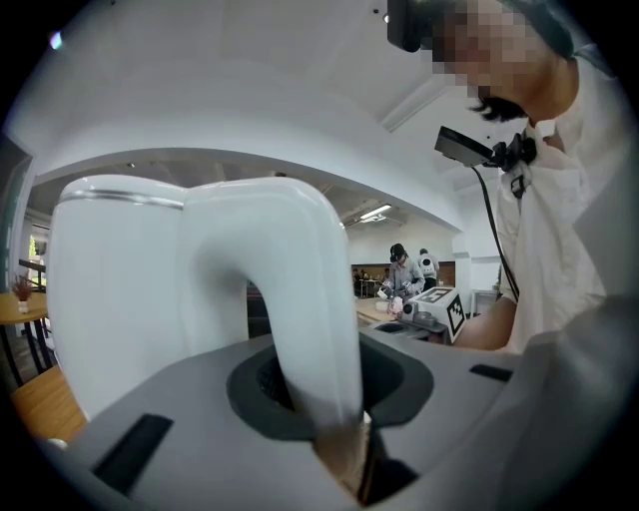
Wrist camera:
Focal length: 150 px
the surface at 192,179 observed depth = 329 centimetres.
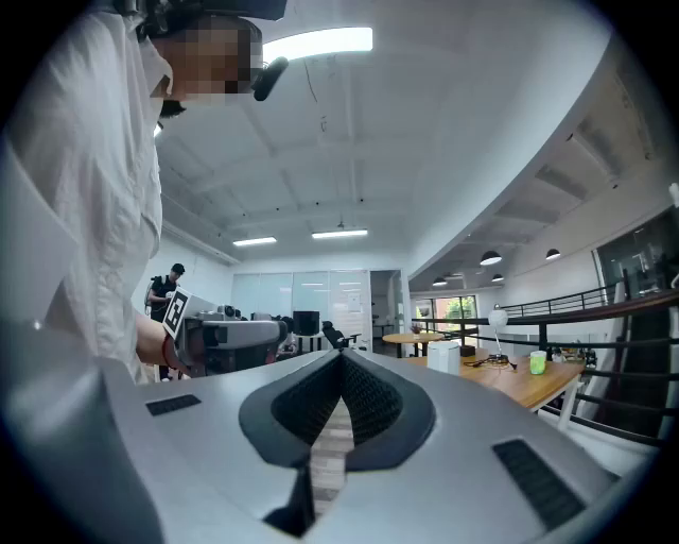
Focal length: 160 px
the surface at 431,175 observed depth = 246 centimetres.
